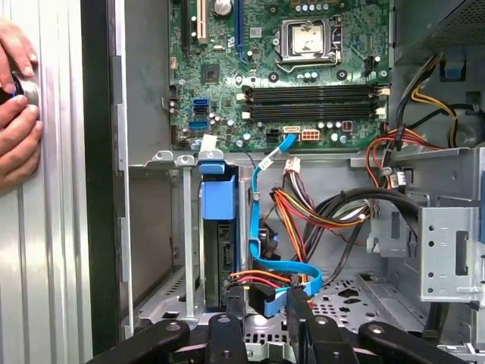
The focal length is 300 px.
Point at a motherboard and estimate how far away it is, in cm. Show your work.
Location: (265, 70)
Edges: (170, 75), (389, 75)
Size in the image = 389 − 170 = 219 px
True size ≈ 24.8 cm
Distance from the camera = focal length × true size / size in the image = 300 × 24.8 / 219 = 34.0 cm
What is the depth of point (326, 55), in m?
0.330
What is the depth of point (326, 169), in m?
0.349
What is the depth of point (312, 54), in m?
0.331
